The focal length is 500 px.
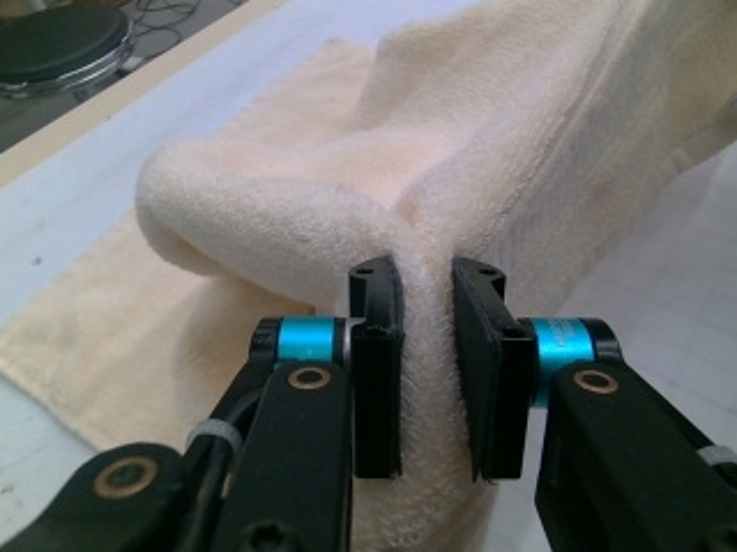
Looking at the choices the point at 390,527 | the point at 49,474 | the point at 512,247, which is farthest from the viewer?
the point at 49,474

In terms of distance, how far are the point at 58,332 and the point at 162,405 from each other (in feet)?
0.279

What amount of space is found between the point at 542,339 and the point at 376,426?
0.102 feet

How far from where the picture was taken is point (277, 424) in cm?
6.2

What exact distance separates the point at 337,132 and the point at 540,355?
0.308 m

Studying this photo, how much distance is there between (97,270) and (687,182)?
0.356 meters

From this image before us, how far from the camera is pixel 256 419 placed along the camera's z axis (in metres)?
0.062

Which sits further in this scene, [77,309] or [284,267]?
[77,309]

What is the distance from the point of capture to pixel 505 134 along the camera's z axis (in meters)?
0.153

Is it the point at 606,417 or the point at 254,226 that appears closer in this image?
the point at 606,417

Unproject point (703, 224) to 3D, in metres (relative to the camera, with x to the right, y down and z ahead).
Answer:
(0.185, -0.029, 0.273)

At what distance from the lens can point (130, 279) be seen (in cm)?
29.4

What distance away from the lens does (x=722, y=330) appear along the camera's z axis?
0.766 feet

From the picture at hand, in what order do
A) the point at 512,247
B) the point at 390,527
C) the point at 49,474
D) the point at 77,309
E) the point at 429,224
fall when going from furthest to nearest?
the point at 77,309, the point at 49,474, the point at 512,247, the point at 429,224, the point at 390,527

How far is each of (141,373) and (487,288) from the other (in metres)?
0.215

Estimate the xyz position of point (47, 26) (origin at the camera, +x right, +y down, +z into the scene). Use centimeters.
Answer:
(-70.6, -54.9, 109.6)

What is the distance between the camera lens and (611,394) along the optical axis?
68mm

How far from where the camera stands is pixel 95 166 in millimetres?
367

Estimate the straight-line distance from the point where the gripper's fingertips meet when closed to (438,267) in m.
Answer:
0.013

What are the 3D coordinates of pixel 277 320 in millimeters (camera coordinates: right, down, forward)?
(-16, 8, 91)

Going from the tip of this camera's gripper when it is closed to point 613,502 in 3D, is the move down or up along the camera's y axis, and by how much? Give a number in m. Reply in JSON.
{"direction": "down", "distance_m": 0.017}

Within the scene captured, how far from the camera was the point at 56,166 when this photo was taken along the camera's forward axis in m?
0.373

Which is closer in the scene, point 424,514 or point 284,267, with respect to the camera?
point 424,514

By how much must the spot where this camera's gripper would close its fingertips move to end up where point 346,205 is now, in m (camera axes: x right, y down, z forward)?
(-0.016, -0.026, 0.017)

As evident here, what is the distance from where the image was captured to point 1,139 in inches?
60.71

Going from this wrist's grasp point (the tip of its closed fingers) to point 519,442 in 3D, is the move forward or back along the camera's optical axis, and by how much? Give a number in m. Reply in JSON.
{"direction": "back", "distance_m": 0.032}

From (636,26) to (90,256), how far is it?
1.005 feet
